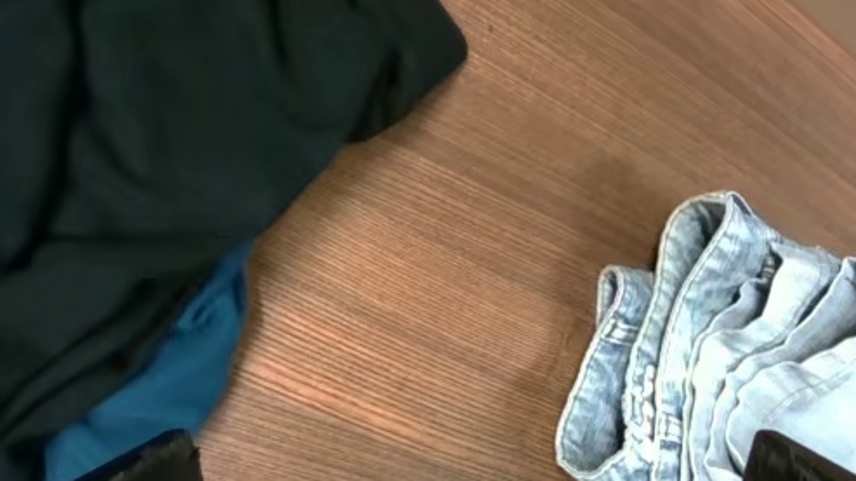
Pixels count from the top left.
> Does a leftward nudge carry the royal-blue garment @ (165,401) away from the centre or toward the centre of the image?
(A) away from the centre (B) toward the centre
A
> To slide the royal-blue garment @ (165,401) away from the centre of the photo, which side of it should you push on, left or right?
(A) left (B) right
B
